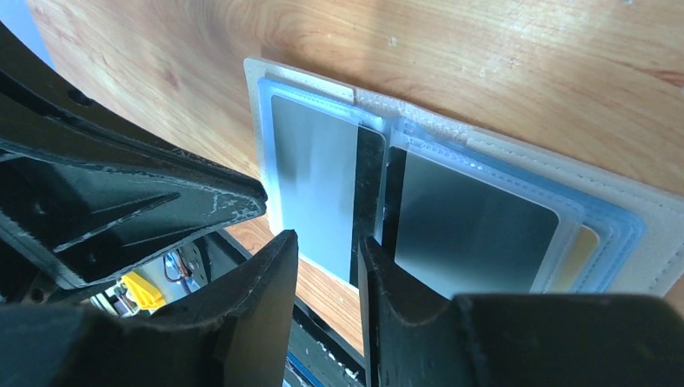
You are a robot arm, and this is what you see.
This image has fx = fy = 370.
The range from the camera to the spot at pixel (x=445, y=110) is 11.5 centimeters.
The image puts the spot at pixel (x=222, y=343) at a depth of 6.0 centimeters.
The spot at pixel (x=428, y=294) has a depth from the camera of 8.4 centimeters.
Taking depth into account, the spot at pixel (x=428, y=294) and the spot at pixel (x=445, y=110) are 5.9 centimeters apart.
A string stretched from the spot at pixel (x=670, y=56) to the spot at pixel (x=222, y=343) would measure 10.1 centimeters.
